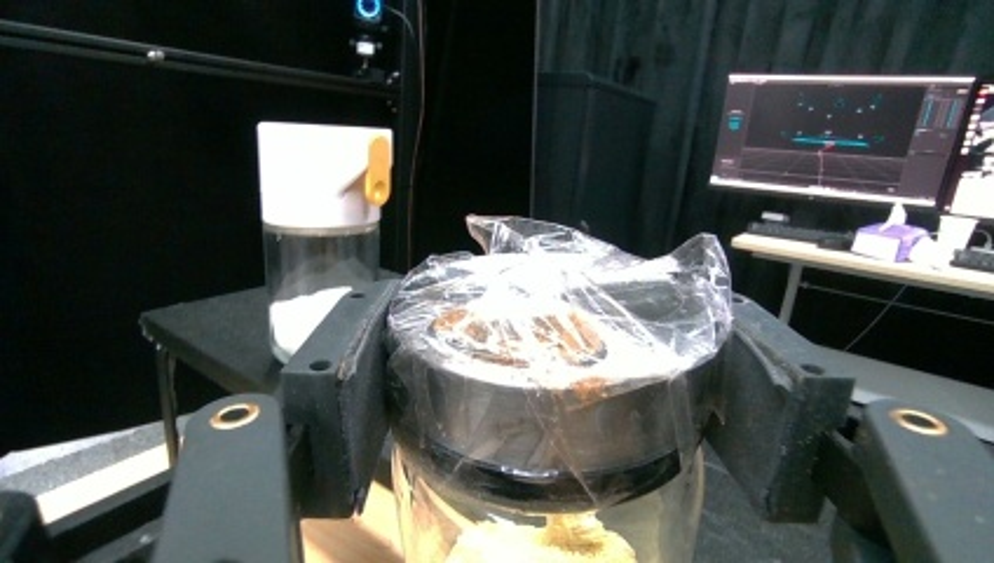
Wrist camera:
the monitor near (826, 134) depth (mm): 1499
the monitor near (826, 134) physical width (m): 0.346
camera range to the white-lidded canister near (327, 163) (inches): 9.3
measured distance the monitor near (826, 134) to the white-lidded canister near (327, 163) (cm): 169.0
